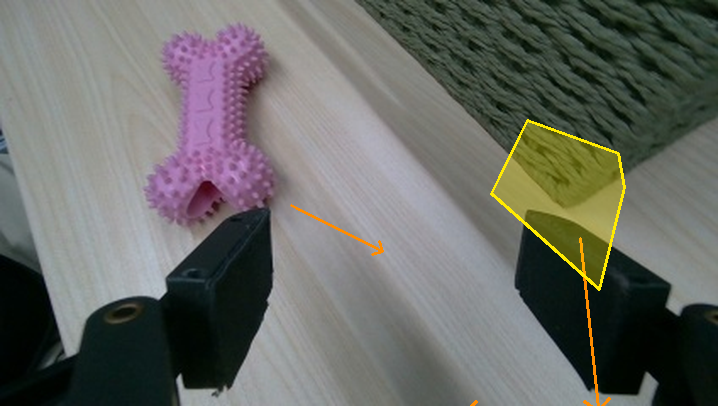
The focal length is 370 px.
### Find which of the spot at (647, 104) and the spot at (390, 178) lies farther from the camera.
spot at (390, 178)

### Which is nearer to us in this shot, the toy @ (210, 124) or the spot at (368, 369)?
spot at (368, 369)

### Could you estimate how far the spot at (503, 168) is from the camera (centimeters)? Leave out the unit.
18.9

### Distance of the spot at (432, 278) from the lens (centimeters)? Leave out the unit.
16.6

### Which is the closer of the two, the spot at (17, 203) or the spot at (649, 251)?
spot at (649, 251)

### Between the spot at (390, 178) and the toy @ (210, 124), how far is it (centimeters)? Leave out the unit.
9.3

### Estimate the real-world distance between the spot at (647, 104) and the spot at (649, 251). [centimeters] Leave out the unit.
8.1

